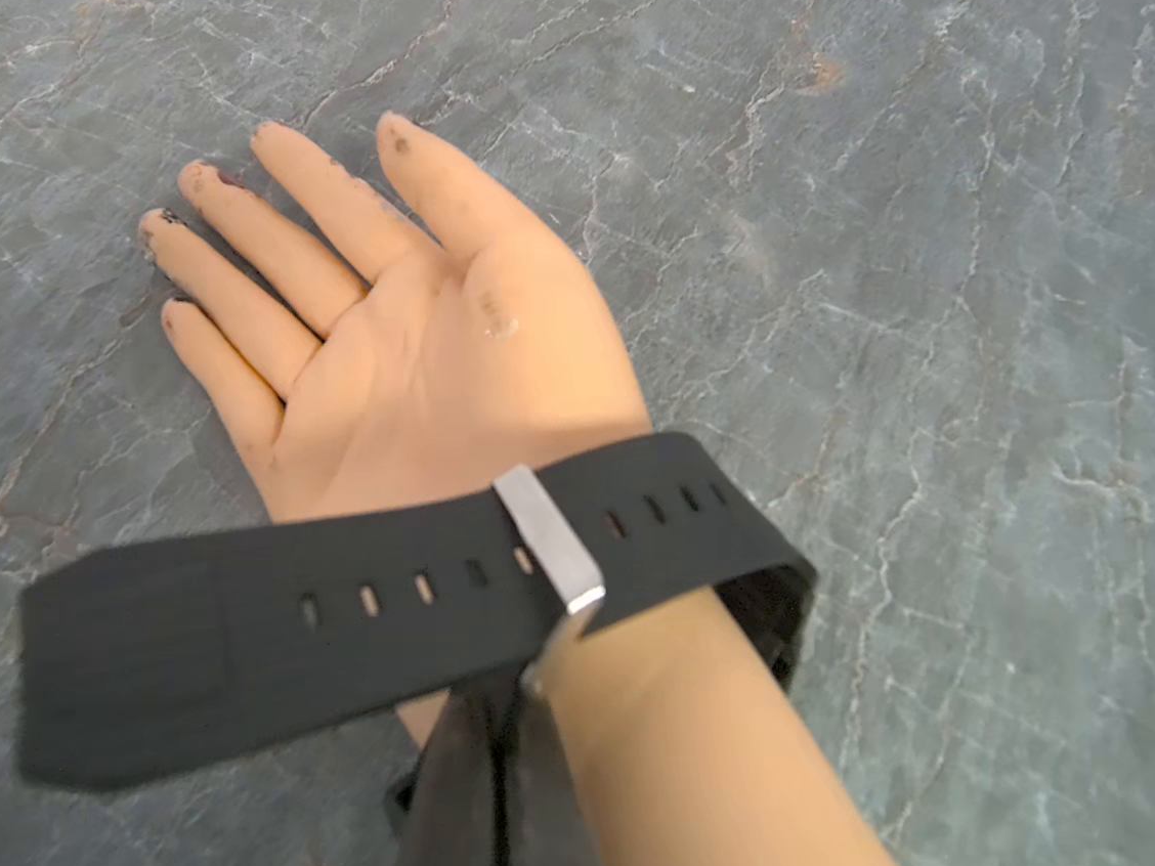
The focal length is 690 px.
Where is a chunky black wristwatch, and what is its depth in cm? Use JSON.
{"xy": [308, 621], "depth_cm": 7.5}
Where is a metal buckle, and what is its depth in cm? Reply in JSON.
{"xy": [554, 545], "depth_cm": 8.8}
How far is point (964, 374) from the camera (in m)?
0.185
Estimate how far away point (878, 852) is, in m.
0.091
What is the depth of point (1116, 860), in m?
0.137
